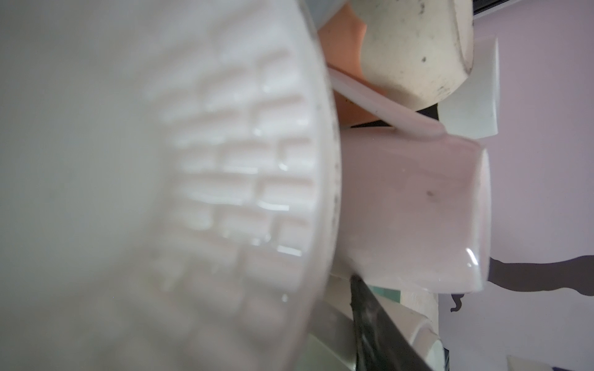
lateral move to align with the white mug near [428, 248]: 1.9 in to the right
